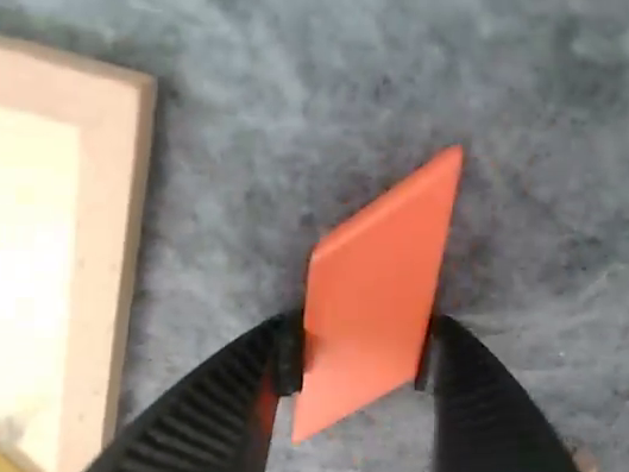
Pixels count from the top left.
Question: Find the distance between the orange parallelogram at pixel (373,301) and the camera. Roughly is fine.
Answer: 5 inches.

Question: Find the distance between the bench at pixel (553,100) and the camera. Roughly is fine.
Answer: 4 inches.

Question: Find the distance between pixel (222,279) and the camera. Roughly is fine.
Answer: 5 inches.

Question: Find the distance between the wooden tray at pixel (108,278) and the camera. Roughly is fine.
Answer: 5 inches.

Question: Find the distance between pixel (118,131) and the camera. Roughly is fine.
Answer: 4 inches.

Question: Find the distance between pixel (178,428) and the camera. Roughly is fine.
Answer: 4 inches.

